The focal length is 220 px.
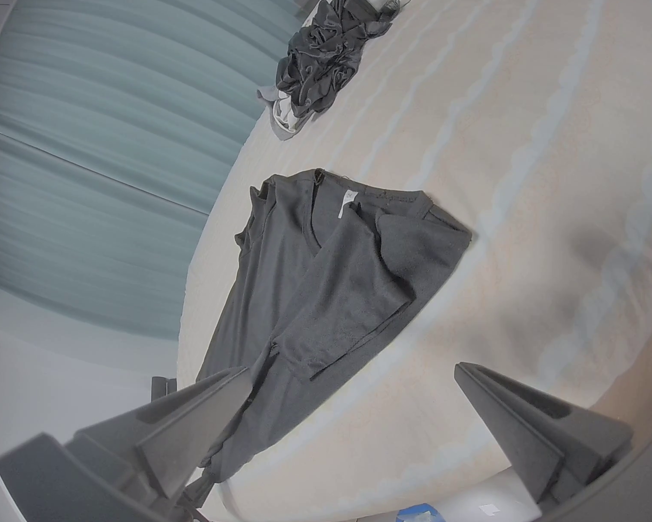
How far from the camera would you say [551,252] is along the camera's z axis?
0.083 metres

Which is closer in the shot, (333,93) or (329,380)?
(329,380)

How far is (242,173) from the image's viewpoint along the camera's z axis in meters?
0.812

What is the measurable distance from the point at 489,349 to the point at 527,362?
0.87 inches

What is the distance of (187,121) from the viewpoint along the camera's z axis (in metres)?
1.189

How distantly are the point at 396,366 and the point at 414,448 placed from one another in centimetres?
5.7

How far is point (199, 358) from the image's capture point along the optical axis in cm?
58.9

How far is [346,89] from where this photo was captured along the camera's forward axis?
13.22 inches

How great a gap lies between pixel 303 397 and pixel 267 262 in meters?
0.205

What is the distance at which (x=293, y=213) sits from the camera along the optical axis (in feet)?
1.015

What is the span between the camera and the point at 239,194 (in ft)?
2.339

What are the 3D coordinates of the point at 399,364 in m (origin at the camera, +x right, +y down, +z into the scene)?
(0.049, 0.070, 0.138)

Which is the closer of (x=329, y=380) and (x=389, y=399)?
(x=389, y=399)

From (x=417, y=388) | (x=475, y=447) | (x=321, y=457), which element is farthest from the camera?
(x=321, y=457)

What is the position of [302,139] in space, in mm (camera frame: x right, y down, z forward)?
(-51, -240, 410)

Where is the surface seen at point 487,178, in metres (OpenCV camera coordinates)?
(0.107, -0.055, 0.121)

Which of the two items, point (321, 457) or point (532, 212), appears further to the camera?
point (321, 457)

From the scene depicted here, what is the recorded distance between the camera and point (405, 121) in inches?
7.82

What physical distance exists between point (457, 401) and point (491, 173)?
0.145 meters

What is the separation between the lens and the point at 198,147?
131.9 cm

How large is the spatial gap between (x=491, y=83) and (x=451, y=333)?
20.7 centimetres

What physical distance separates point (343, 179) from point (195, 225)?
1.753 metres

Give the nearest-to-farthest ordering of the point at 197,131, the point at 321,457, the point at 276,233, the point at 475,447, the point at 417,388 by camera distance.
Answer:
the point at 475,447 < the point at 417,388 < the point at 321,457 < the point at 276,233 < the point at 197,131
